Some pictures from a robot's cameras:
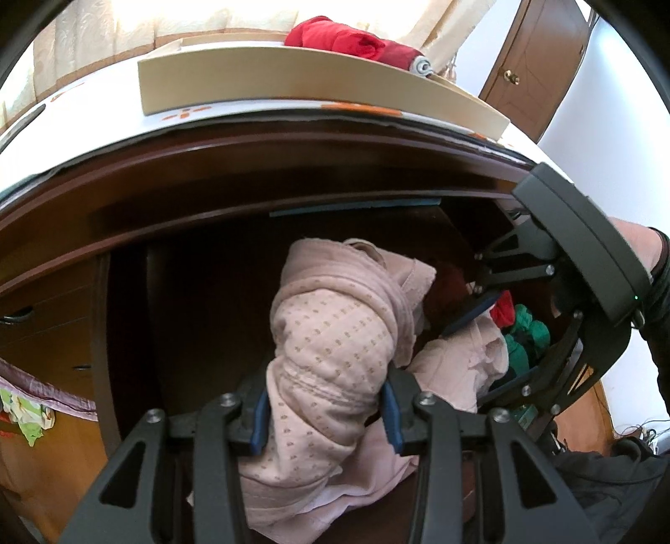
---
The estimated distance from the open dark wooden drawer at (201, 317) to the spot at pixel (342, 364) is 6.0 in.
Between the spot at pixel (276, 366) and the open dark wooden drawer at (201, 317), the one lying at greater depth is the open dark wooden drawer at (201, 317).
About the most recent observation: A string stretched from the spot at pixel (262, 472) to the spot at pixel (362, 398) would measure 1.6 in.
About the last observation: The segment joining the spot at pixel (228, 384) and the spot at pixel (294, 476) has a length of 4.7 in.
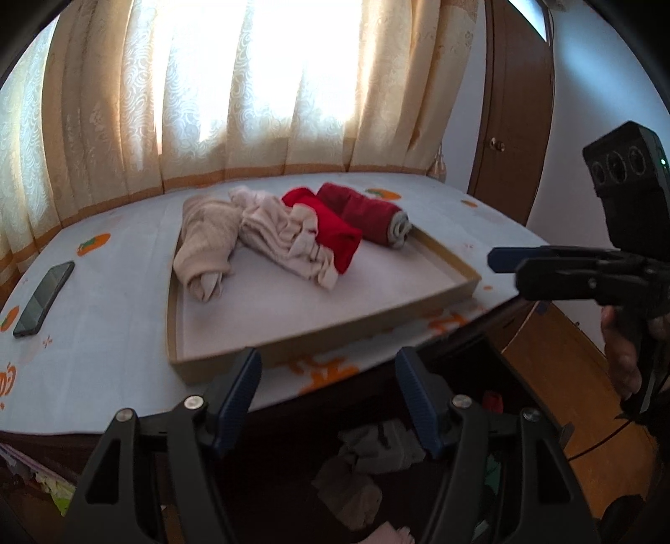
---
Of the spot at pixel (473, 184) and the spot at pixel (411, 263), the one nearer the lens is the spot at pixel (411, 263).
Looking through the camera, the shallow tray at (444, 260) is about 11.8 in away.
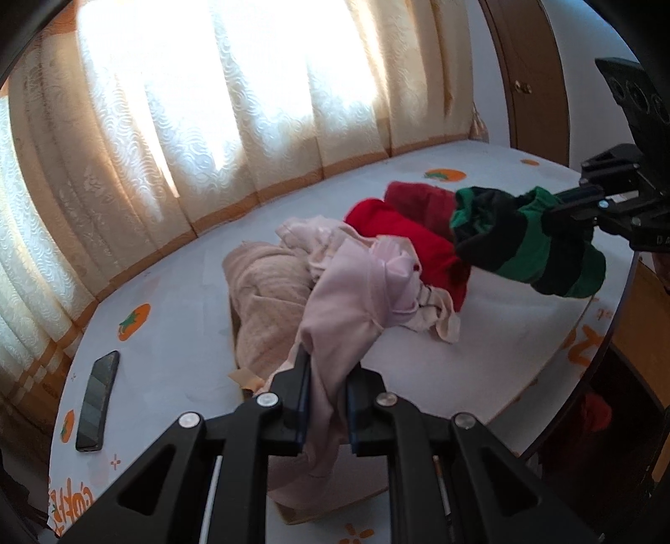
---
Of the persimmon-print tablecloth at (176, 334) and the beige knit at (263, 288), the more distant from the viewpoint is the persimmon-print tablecloth.
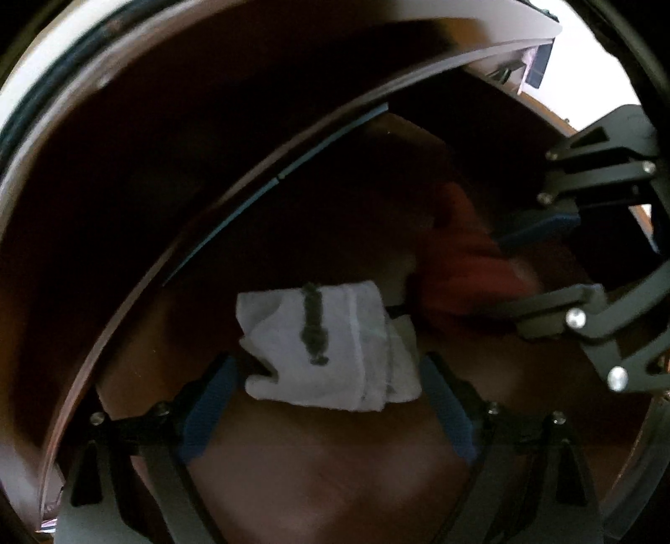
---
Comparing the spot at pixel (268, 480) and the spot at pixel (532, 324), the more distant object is the spot at pixel (268, 480).
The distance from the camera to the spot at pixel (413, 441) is 4.1 in.
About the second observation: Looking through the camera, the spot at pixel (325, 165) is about 25.5 in away.
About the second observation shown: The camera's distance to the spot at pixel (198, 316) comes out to 8.4 in.
